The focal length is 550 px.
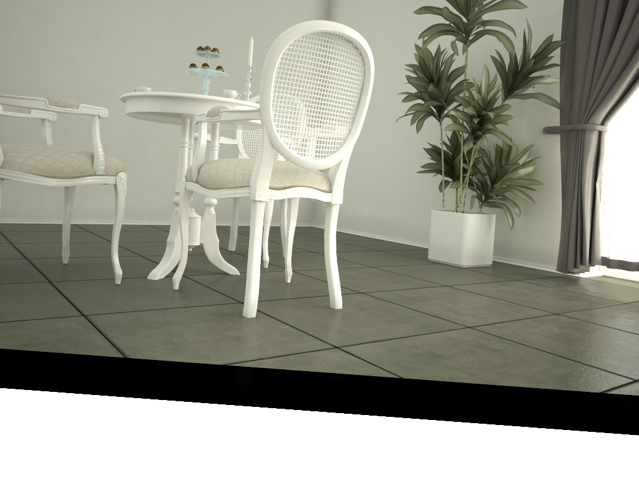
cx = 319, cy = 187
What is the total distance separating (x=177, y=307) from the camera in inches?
79.1

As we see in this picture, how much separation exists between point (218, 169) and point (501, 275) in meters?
2.04

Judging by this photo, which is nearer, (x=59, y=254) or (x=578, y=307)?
(x=578, y=307)

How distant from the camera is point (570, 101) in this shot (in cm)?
351

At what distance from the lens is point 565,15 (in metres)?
3.53

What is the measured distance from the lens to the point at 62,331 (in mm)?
1630

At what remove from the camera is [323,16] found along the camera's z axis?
5.94 metres

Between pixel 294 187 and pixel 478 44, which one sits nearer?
pixel 294 187

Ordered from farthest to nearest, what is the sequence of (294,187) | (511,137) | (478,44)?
(478,44), (511,137), (294,187)

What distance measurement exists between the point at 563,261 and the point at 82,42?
4001mm

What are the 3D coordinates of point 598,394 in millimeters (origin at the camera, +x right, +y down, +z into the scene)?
(865, 639, 1711)

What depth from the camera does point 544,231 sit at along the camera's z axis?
12.4 ft

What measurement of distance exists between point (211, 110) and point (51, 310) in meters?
0.89

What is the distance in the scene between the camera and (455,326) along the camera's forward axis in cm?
203

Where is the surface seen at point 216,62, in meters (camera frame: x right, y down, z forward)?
(-0.98, -1.19, 5.24)

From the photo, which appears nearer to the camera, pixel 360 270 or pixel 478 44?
pixel 360 270

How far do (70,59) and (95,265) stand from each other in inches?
96.4

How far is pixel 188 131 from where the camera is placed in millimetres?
2627

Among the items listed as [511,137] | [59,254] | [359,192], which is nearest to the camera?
[59,254]

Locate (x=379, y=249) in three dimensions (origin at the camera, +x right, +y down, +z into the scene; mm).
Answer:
(462, 479, 4272)

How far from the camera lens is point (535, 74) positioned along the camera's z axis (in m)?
3.91

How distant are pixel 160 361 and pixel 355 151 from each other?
13.0 ft

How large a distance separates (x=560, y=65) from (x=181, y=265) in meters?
2.61
